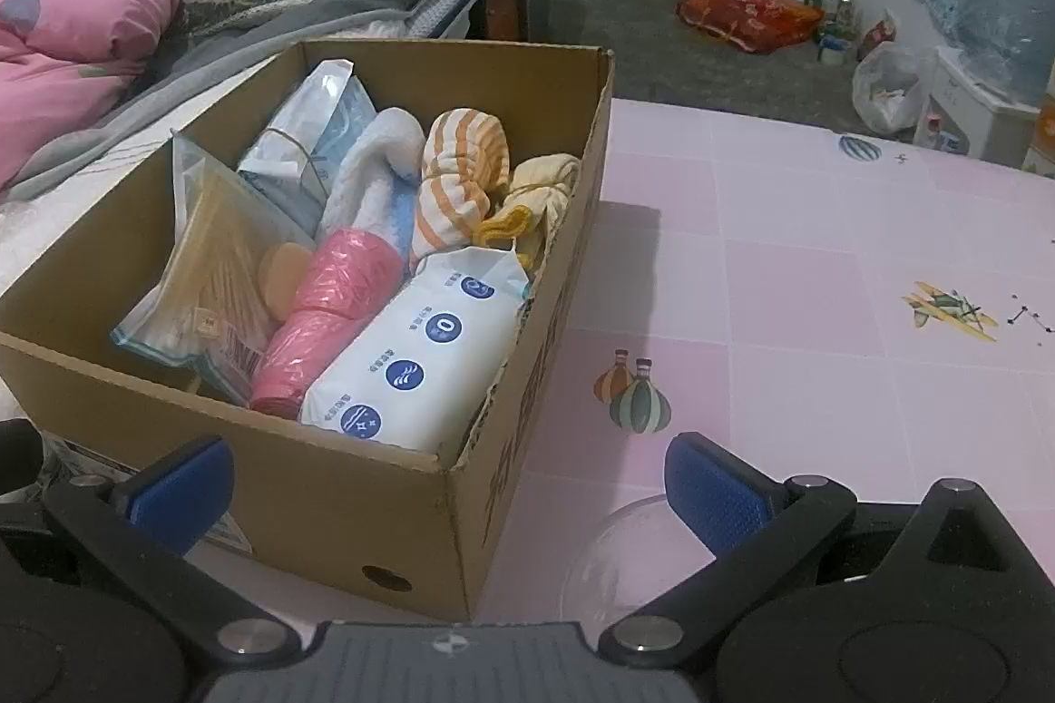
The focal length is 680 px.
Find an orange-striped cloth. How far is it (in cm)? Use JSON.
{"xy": [467, 158], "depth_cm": 39.4}
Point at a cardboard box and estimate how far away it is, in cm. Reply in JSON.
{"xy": [366, 519], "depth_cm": 19.7}
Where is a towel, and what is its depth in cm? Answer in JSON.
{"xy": [543, 183], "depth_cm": 40.0}
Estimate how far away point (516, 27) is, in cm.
169.3
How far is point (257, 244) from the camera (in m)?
0.348
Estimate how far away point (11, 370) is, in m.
0.233
